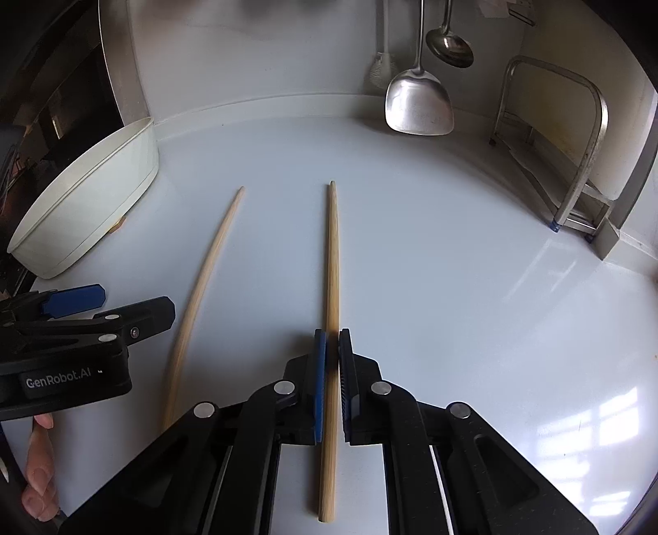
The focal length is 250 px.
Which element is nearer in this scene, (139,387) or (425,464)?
(425,464)

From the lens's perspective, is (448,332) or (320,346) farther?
(448,332)

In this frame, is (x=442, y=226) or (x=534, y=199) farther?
(x=534, y=199)

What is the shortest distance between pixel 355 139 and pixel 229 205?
182 mm

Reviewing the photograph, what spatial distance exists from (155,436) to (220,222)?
16.7cm

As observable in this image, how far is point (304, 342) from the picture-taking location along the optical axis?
0.433 ft

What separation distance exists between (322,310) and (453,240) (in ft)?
0.37

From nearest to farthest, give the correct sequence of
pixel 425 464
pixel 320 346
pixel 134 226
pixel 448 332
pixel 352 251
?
pixel 425 464, pixel 320 346, pixel 448 332, pixel 352 251, pixel 134 226

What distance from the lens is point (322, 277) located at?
0.515 feet

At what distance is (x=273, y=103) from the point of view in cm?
34.4

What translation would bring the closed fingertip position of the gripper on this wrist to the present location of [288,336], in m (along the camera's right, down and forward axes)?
(-0.024, -0.006, 0.005)

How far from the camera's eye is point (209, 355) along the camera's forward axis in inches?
5.00

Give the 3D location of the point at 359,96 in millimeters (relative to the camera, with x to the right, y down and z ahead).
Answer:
(46, -287, 318)

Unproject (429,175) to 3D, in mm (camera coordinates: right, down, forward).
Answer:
(102, -107, 230)

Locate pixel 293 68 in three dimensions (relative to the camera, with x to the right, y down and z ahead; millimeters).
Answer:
(-57, -339, 298)

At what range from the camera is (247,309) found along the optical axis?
14.5cm

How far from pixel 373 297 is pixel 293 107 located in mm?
368

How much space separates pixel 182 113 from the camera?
36.2cm

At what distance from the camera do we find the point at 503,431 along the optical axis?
9.2cm

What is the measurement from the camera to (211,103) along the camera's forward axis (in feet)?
1.15

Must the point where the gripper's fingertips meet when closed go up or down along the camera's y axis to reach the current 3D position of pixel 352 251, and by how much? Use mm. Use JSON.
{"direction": "up", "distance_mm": 56}

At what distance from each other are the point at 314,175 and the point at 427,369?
0.20 m

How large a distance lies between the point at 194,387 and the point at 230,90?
46.0 centimetres

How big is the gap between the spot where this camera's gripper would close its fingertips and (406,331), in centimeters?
4.3

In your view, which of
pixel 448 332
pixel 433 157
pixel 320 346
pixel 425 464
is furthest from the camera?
pixel 433 157

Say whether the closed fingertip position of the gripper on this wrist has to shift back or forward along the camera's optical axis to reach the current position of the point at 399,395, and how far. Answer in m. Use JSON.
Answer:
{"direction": "back", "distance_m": 0.057}

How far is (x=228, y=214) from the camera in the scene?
198mm
